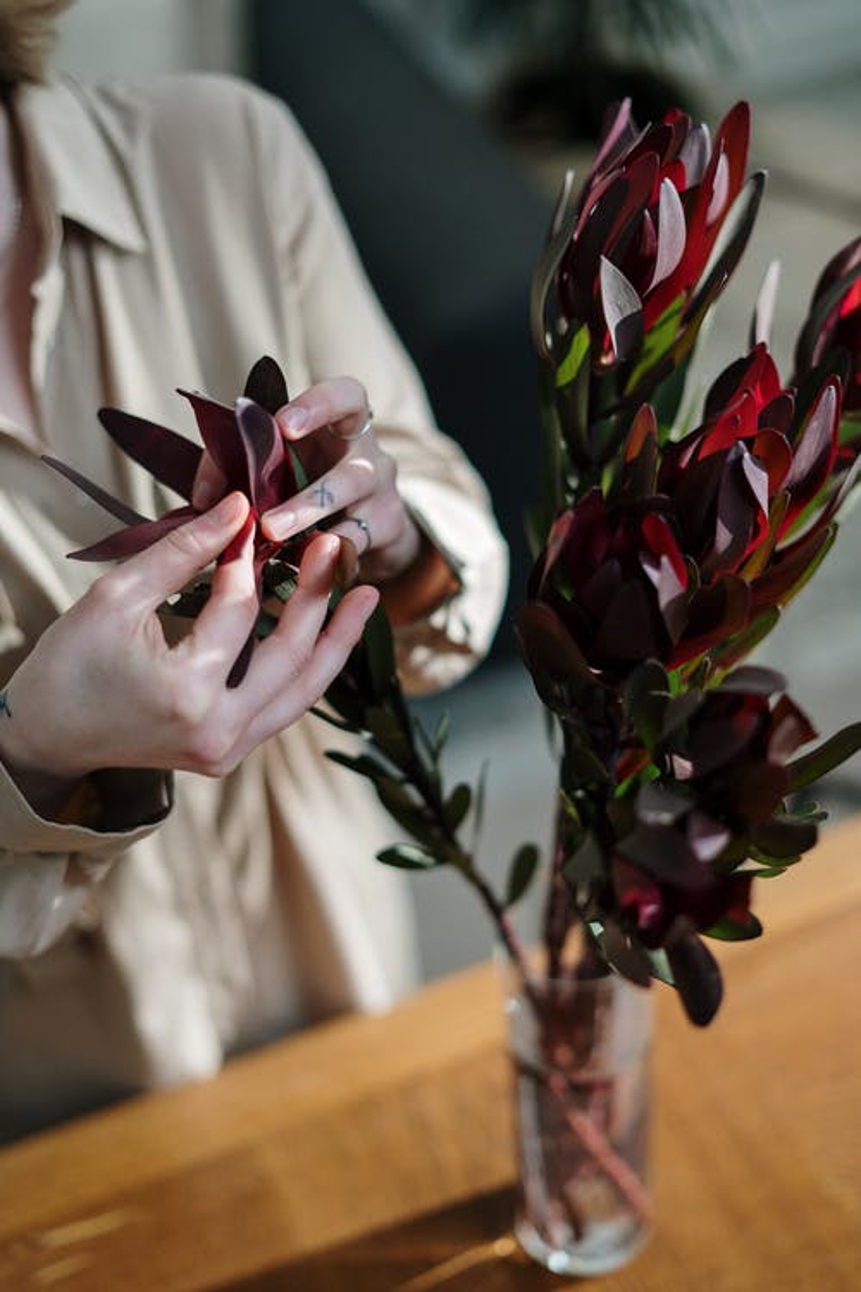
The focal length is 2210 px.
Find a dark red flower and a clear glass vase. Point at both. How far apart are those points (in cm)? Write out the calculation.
Dark red flower: pixel (179, 462), depth ≈ 98.2 cm
Clear glass vase: pixel (582, 1118), depth ≈ 123.1 cm
Difference across the image ≈ 39.7 cm
Depth difference = 123.1 - 98.2 = 24.9 cm
Distance = sqrt(difference across the image^2 + depth difference^2) = sqrt(39.7^2 + 24.9^2) = 46.9 cm
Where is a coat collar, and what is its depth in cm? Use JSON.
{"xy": [86, 155], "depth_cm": 129.4}
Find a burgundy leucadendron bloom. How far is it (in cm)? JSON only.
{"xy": [708, 822], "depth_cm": 91.4}
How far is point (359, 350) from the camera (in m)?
1.40
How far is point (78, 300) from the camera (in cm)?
129.4
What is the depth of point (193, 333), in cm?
135.2
